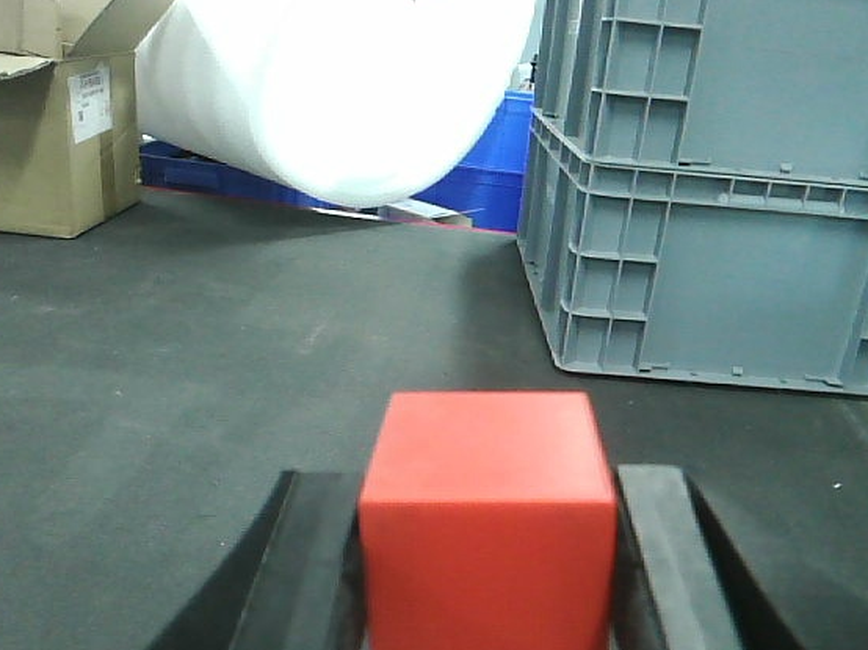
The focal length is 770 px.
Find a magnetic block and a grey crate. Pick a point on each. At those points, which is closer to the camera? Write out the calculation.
Magnetic block: pixel (488, 498), depth ≈ 9.3 cm
Grey crate: pixel (676, 273), depth ≈ 80.4 cm
Depths: 9.3 < 80.4
Closer to the camera: magnetic block
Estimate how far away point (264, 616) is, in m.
0.078
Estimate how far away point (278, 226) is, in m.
1.280
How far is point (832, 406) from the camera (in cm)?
82.8
